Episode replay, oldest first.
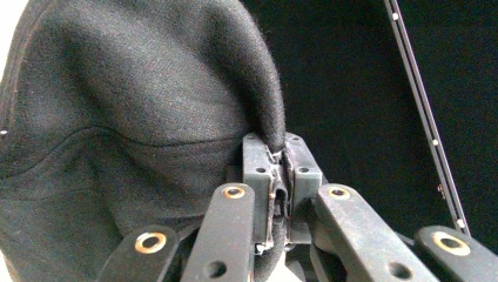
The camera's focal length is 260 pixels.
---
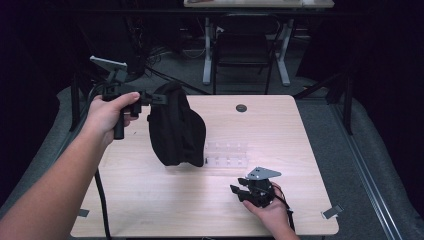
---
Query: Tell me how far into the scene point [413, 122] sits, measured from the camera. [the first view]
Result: 41.6 inches
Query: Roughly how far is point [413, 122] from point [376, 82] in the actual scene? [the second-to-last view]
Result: 9.0 inches
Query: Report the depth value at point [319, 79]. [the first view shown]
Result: 48.8 inches
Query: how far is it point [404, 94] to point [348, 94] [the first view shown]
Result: 8.9 inches
